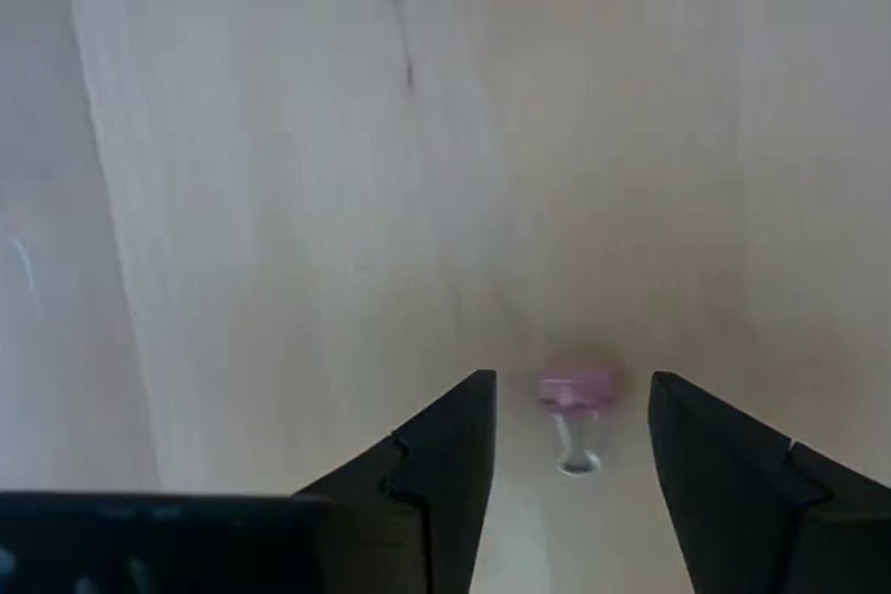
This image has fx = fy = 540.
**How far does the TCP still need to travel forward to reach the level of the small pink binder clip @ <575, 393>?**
0.01 meters.

